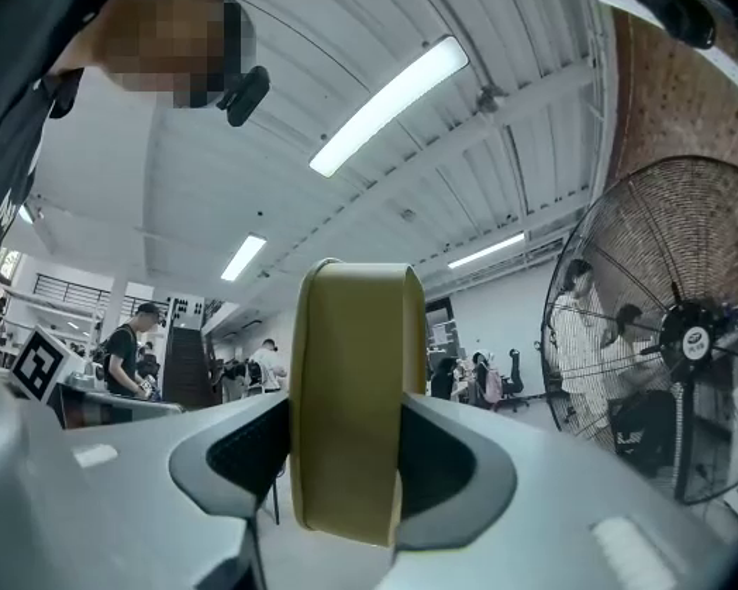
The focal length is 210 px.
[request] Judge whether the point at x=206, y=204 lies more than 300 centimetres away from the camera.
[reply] Nope
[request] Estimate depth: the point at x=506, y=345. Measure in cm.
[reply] 401.1 centimetres
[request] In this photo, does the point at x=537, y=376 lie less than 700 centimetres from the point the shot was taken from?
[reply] Yep
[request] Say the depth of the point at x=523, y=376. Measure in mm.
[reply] 3678 millimetres
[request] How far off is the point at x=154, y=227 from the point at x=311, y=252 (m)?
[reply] 2.158 metres
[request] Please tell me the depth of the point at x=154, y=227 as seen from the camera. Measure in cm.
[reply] 185.1 centimetres
